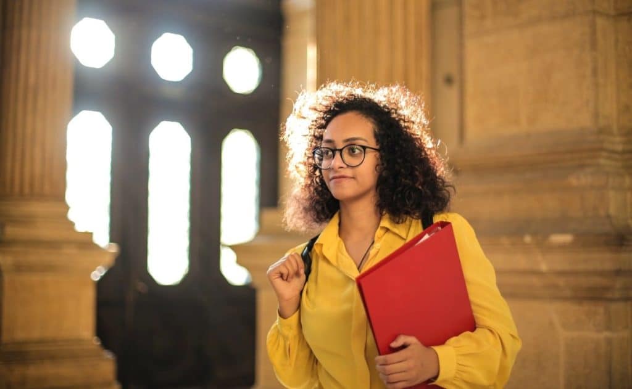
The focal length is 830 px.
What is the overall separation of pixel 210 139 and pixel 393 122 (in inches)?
279

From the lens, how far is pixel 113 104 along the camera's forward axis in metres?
8.63

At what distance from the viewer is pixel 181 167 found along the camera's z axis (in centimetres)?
909

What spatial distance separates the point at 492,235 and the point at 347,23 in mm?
1419

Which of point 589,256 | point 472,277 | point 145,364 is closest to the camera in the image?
point 472,277

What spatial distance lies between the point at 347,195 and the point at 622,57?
1.82 m

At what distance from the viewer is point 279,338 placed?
2277 millimetres

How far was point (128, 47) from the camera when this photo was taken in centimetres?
873

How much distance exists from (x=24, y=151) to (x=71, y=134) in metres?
2.38

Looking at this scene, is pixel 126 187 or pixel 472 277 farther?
pixel 126 187

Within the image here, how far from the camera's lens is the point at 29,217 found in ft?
19.0

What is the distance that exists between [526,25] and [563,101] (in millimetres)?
411

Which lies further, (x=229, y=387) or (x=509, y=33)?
(x=229, y=387)

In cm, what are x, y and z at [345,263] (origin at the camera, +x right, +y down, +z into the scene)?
(8, 18, 218)

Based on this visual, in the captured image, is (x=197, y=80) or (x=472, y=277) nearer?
(x=472, y=277)

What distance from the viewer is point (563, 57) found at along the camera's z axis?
354 cm

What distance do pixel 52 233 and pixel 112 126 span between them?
2.99 meters

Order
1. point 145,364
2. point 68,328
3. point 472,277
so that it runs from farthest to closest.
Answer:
point 145,364
point 68,328
point 472,277

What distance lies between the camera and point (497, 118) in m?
3.78

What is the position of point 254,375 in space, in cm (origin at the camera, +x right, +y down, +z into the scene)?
(-69, 203, 923)

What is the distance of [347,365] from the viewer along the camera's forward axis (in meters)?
2.13

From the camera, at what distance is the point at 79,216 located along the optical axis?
27.1ft

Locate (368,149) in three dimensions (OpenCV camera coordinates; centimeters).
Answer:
(14, -12, 227)
